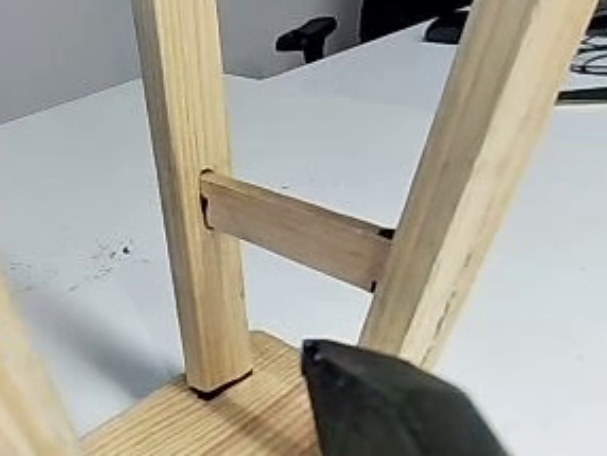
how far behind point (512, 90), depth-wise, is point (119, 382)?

206 millimeters

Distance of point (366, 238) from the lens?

219 millimeters

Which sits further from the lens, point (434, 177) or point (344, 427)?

point (434, 177)

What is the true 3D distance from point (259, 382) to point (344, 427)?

261 millimeters

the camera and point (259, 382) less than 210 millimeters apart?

no

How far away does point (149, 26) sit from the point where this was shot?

257 millimeters

